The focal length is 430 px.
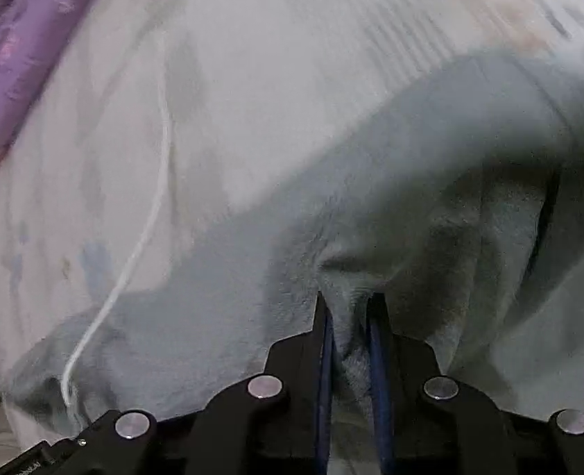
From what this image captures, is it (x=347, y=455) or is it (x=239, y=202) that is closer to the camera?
(x=347, y=455)

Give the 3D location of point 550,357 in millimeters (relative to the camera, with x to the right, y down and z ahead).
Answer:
(137, 69, 195)

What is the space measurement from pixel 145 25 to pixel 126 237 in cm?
28.7

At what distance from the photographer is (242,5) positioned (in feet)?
1.272

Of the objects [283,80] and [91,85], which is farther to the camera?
[91,85]

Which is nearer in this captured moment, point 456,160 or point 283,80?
point 456,160

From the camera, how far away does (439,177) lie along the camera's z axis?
0.141m

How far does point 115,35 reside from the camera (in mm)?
566

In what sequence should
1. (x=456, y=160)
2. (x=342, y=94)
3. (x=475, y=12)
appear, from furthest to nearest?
1. (x=342, y=94)
2. (x=475, y=12)
3. (x=456, y=160)

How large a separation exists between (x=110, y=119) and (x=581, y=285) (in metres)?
0.562

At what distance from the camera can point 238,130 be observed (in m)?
0.368

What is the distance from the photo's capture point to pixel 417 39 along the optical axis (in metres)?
0.265

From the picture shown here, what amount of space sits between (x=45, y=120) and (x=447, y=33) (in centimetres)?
77.8

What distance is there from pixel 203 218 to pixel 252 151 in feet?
0.264

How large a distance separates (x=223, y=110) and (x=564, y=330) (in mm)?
331

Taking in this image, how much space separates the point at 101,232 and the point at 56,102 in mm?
362

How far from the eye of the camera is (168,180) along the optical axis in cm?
42.8

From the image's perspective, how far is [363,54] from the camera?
0.957 feet

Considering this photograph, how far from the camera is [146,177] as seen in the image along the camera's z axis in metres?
0.459

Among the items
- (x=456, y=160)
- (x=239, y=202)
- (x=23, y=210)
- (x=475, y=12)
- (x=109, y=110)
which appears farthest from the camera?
(x=23, y=210)

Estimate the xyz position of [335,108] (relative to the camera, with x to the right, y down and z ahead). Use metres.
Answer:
(0.031, -0.095, 0.305)

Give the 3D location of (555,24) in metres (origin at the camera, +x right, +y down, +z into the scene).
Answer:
(0.163, -0.132, 0.205)

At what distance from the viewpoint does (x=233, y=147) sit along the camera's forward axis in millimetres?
370
